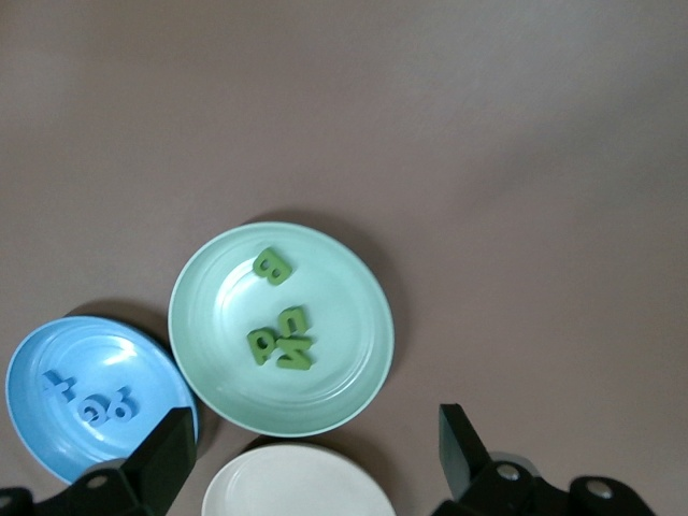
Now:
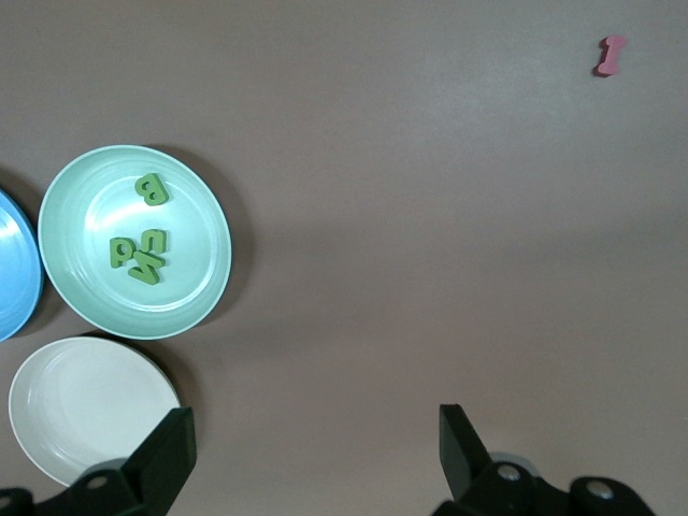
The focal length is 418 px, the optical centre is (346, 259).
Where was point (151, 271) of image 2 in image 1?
[300, 355]
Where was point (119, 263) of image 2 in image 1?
[265, 358]
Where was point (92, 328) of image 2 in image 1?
[258, 435]
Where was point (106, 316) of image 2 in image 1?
[270, 419]
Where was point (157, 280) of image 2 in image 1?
[310, 362]
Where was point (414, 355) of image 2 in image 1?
[643, 346]
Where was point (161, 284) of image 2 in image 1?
[316, 365]
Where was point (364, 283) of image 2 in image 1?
[551, 282]
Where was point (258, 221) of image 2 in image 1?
[399, 257]
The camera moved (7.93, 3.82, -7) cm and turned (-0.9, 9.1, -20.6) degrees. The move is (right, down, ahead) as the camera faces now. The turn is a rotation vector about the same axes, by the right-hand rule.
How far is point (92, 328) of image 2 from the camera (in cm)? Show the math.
In image 1: (258, 435)
Lens distortion: small
With the camera's turn undone = (258, 435) rotated by (0.9, -9.1, 20.6) degrees = (128, 381)
Disparity in y = 381 − 328 = 53 px
Pixels from centre = 381 − 259 = 122 px
Depth = (focal length × move down − pixels from centre × move ahead) / disparity = (418 × 3.82 − 122 × (-7)) / 53 = (1596.76 − (-854)) / 53 = 2450.76 / 53 = 46.2 cm
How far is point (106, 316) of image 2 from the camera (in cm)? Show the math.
In image 1: (270, 419)
Lens distortion: small
With the camera's turn undone = (270, 419) rotated by (0.9, -9.1, 20.6) degrees = (147, 369)
Disparity in y = 369 − 316 = 53 px
Pixels from centre = 369 − 259 = 110 px
Depth = (focal length × move down − pixels from centre × move ahead) / disparity = (418 × 3.82 − 110 × (-7)) / 53 = (1596.76 − (-770)) / 53 = 2366.76 / 53 = 44.7 cm
